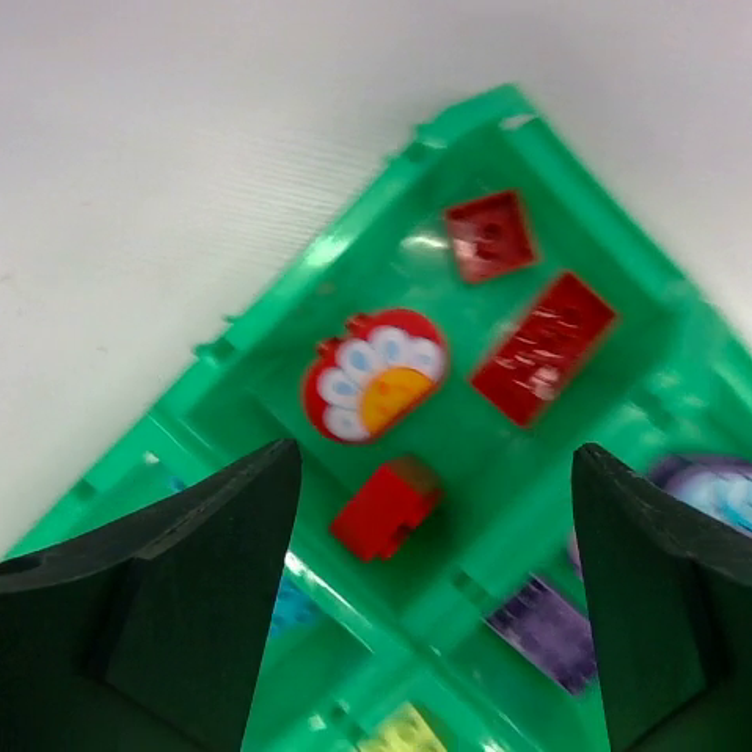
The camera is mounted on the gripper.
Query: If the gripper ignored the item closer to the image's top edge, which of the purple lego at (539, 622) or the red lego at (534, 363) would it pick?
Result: The purple lego
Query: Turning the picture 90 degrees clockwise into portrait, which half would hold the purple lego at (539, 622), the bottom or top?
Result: Bottom
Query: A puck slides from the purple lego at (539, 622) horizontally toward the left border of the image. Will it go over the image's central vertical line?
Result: Yes
